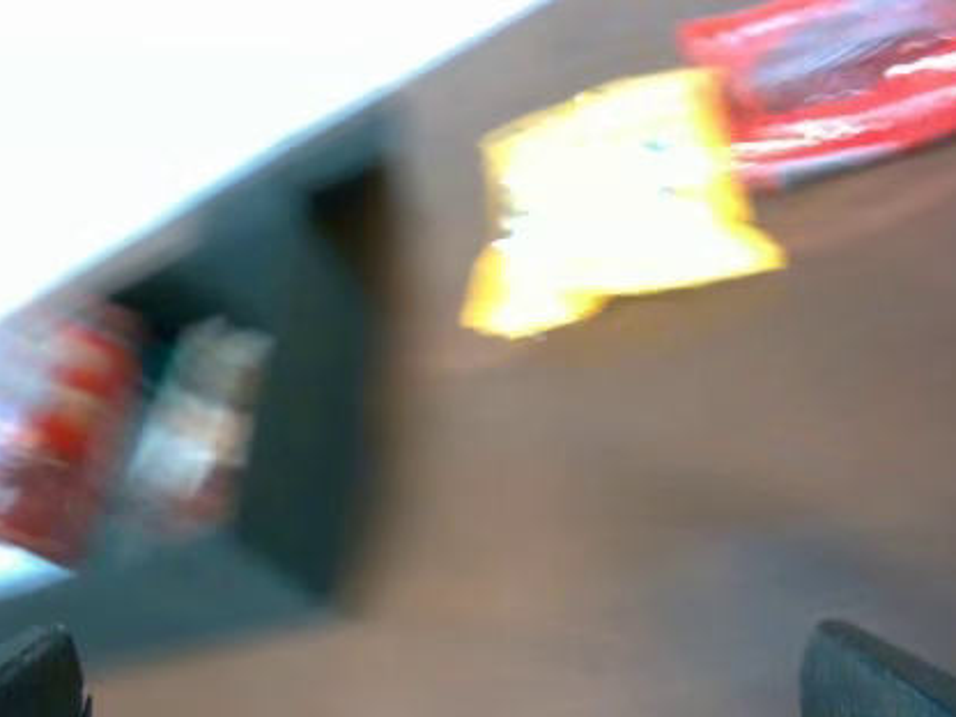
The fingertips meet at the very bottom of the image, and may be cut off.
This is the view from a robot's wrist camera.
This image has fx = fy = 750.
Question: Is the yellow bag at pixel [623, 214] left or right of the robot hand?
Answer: right

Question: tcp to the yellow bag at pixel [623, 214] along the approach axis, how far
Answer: 24 centimeters

